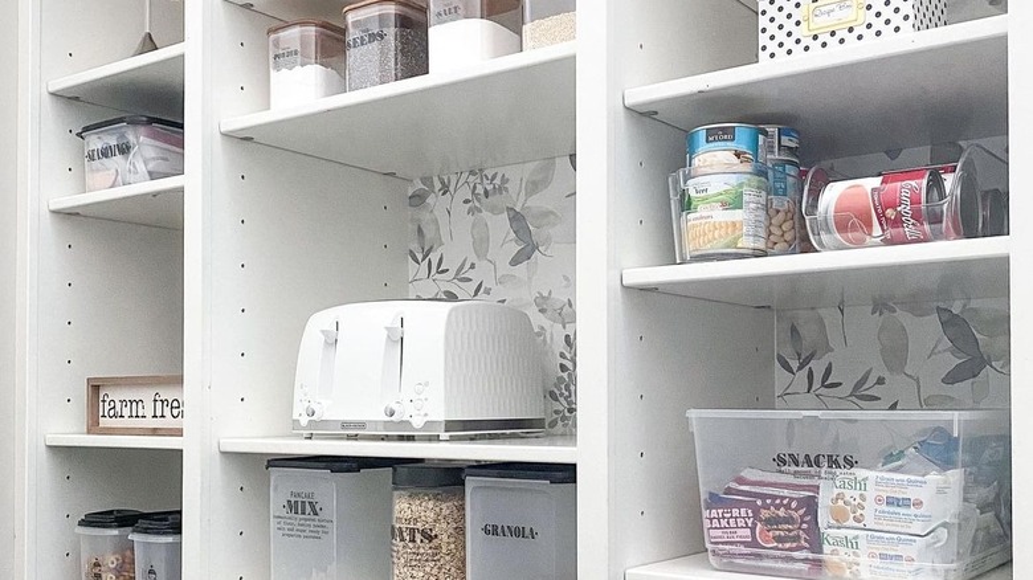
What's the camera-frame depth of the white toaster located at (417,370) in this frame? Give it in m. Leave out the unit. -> 2.285
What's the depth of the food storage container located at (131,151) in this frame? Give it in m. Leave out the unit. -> 2.625
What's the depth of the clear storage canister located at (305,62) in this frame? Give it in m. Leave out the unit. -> 2.425
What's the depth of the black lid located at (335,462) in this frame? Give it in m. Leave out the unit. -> 2.395
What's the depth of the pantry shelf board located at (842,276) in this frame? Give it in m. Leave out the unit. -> 1.994
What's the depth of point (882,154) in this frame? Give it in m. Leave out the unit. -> 2.269
